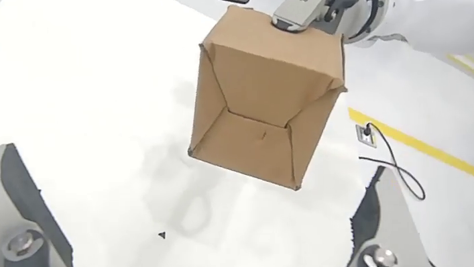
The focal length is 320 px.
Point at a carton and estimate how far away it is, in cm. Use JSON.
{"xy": [267, 95], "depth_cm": 17.8}
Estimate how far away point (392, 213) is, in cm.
9.5
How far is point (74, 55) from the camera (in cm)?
41.6
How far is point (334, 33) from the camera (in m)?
0.23
